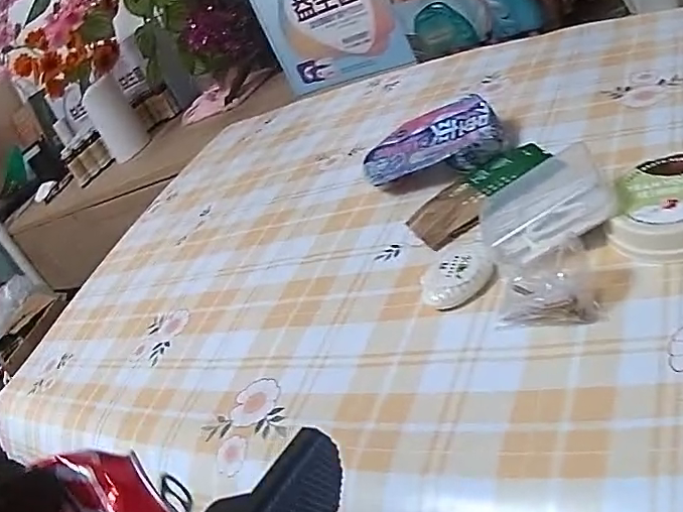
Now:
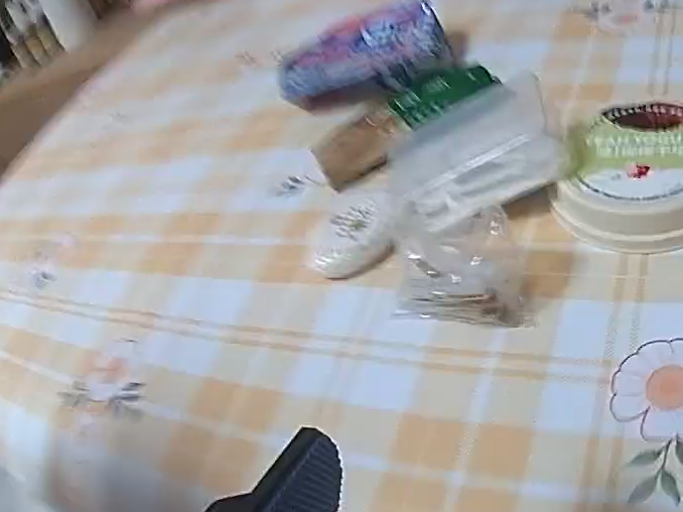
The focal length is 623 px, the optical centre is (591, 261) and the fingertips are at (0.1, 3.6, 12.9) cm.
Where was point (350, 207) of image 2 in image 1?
[453, 256]
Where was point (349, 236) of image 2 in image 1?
[456, 276]
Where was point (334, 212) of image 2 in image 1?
[441, 261]
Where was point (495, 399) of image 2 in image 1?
[584, 372]
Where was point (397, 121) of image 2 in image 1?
[474, 192]
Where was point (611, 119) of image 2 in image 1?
[645, 170]
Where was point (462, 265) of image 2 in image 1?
[550, 281]
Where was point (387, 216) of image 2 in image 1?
[483, 259]
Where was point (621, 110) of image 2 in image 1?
[651, 163]
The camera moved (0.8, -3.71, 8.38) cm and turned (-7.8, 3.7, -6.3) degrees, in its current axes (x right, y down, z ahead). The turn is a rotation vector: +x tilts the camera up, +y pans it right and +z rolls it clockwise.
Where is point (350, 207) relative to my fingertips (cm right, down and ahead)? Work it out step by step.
Same point in image 1: (453, 256)
Lens distortion: too large to triangulate
Depth ≈ 26.6 cm
Right of the camera ≈ -10.9 cm
Down from the camera ≈ -2.5 cm
From the fingertips = (right, down, depth) − fingertips = (-10.9, -2.5, 26.6) − (0.1, 3.6, 12.9) = (-11.0, -6.1, 13.7) cm
Is that point where the fingertips would close? no
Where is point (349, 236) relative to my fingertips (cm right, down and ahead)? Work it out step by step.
Same point in image 1: (456, 276)
Lens distortion: too large to triangulate
Depth ≈ 25.6 cm
Right of the camera ≈ -10.5 cm
Down from the camera ≈ -1.1 cm
From the fingertips = (right, down, depth) − fingertips = (-10.5, -1.1, 25.6) − (0.1, 3.6, 12.9) = (-10.6, -4.7, 12.7) cm
Is that point where the fingertips would close? no
